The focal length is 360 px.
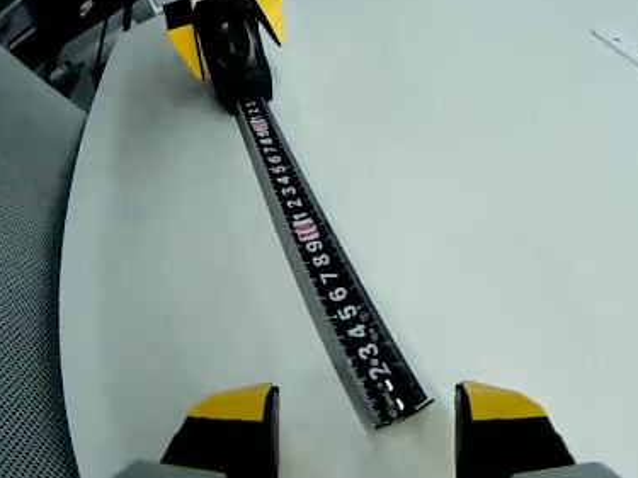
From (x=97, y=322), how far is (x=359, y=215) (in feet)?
0.574

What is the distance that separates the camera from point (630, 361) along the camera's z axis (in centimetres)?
12.3

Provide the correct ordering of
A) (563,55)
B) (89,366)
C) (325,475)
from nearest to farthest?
1. (325,475)
2. (89,366)
3. (563,55)

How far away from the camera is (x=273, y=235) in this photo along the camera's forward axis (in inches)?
7.93

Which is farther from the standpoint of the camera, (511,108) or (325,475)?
(511,108)

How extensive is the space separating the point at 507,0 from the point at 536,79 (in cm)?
20.4

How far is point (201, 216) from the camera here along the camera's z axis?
0.218 metres

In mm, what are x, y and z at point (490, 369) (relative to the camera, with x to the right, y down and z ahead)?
(75, 61, 142)

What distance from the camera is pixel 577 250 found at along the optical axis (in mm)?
161

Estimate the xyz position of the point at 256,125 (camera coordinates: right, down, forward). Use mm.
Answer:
(-46, -79, 242)

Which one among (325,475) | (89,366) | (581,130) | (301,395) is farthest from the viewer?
(581,130)

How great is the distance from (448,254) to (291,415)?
0.363 feet

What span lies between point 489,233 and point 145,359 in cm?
19.9

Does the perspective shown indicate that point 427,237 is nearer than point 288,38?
Yes

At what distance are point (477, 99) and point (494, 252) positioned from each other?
5.25 inches

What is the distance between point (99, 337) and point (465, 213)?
22.8cm

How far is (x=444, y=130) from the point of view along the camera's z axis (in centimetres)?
22.4

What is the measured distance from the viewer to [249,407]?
0.314ft

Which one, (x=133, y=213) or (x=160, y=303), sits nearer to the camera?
(x=160, y=303)

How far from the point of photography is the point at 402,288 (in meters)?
0.172

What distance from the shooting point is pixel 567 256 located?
16.1 cm

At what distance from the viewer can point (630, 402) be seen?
112 mm

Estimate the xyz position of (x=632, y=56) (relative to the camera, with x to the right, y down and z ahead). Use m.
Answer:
(0.354, -0.210, 0.256)
